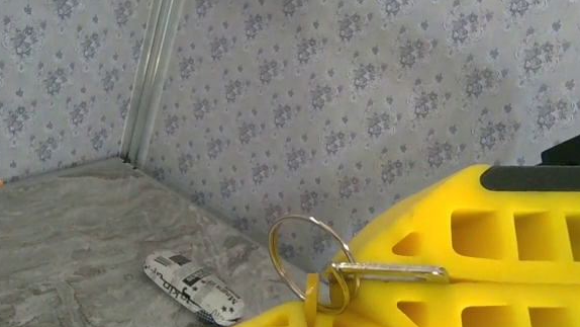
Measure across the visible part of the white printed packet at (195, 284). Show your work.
Actual size: about 5.7 cm
Edge pixels: (181, 304), (206, 271)
Apparent size = sqrt((206 - 181)^2 + (304 - 271)^2) = 41 px
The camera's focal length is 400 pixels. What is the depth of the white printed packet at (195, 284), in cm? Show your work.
Distance from the camera = focal length * actual size / apparent size = 400 * 5.7 / 41 = 55.6 cm
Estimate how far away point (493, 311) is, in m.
0.078
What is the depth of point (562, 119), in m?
0.596
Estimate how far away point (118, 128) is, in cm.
85.6
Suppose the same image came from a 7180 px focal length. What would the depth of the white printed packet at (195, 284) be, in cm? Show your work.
Distance from the camera = focal length * actual size / apparent size = 7180 * 5.7 / 41 = 998.2 cm
